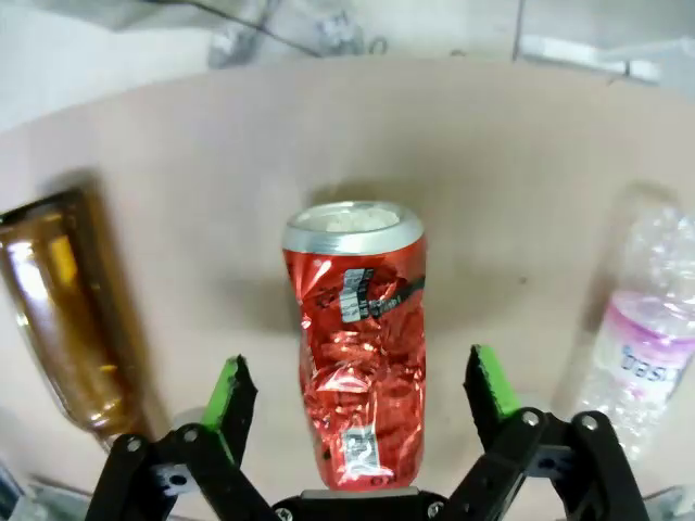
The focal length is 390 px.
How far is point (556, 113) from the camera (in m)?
0.140
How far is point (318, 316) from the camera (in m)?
0.128
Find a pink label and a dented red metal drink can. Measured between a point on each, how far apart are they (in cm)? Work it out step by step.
Pink label: pixel (634, 338), depth ~ 13.6 cm
Dented red metal drink can: pixel (355, 338), depth ~ 13.0 cm
Offset in the image plane ~ 12.0 cm
Depth offset = 13.6 - 13.0 = 0.6 cm
Distance = sqrt(offset in the image plane**2 + depth offset**2) = sqrt(12.0**2 + 0.6**2) = 12.0 cm
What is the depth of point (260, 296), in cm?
17.6
